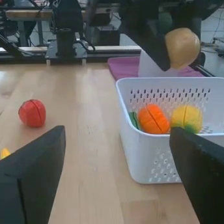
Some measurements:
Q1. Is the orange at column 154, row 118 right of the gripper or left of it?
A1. right

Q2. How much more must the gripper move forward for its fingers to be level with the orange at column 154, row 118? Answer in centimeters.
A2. 19.6

